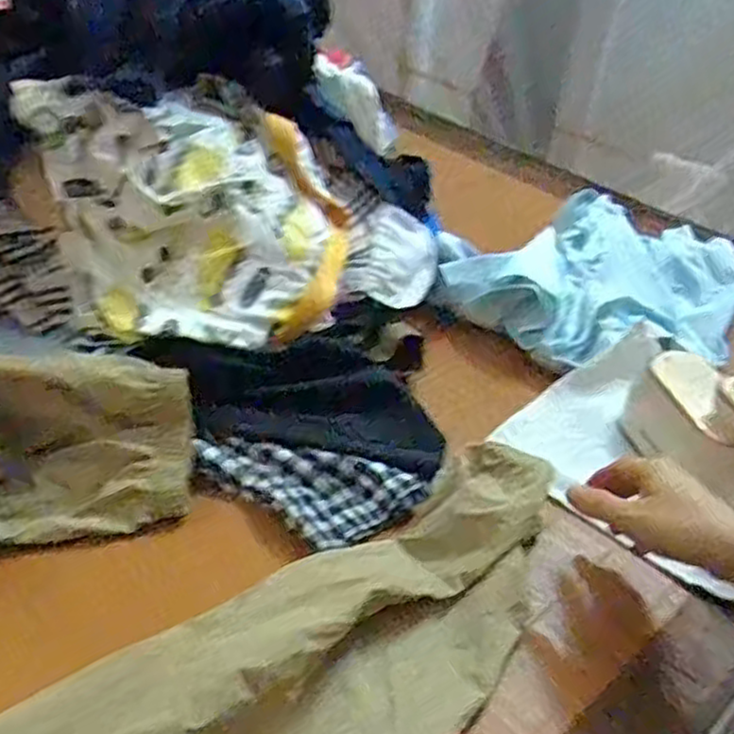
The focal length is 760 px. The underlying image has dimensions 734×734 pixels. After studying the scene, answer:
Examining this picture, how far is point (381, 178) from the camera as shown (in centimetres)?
77.2

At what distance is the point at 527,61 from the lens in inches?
67.98

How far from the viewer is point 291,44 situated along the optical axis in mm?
669

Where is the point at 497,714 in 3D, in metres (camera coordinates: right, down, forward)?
(0.080, 0.213, 0.438)

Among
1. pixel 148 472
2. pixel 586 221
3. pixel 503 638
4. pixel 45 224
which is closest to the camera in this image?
pixel 503 638

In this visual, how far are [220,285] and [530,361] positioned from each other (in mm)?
310

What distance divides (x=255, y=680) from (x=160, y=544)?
0.564 ft

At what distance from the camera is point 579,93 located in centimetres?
165.5

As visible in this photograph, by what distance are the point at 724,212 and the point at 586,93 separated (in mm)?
382

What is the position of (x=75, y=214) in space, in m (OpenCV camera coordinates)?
(-0.210, -0.107, 0.580)

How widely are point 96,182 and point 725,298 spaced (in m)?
0.631

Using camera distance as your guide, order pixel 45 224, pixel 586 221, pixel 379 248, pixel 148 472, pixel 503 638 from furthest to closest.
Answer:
1. pixel 586 221
2. pixel 379 248
3. pixel 45 224
4. pixel 148 472
5. pixel 503 638

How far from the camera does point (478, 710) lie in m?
0.426

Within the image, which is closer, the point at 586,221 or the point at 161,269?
the point at 161,269

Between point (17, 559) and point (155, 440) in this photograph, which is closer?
point (17, 559)

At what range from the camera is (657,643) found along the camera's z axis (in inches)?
18.86

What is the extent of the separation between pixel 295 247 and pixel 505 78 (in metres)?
1.325

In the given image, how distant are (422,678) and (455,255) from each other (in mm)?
470

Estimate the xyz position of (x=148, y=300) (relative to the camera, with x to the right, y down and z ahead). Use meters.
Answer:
(-0.166, -0.048, 0.600)

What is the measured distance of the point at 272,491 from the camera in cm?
54.8

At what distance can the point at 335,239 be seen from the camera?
685 millimetres

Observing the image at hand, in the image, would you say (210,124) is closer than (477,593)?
No

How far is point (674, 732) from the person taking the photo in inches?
16.80
